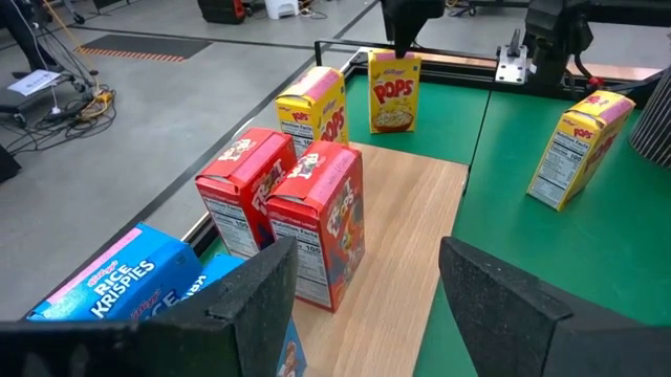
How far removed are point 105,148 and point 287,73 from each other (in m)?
1.457

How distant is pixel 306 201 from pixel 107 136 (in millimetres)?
2660

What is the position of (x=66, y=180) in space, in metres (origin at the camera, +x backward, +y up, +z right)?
(-1.999, 0.067, -1.618)

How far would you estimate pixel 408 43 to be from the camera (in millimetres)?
454

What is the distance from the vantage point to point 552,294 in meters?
0.067

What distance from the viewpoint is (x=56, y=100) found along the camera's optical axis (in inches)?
105.64

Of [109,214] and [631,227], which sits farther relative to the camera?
[109,214]

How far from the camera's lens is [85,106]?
8.581 ft

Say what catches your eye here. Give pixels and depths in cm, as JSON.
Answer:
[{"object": "blue cartons", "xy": [114, 288], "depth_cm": 17.4}]

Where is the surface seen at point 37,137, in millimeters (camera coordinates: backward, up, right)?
(-2383, 385, -2137)

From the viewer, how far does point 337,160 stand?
9.42 inches

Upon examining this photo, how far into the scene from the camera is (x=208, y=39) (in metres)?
3.606

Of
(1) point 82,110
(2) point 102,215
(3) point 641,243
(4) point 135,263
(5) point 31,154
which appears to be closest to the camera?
(4) point 135,263

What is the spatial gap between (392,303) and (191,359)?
0.265 metres

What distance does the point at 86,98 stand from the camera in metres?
2.705

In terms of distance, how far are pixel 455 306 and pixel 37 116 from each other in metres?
3.488

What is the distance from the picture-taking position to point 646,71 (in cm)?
63.3

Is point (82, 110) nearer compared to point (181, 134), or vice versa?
point (181, 134)
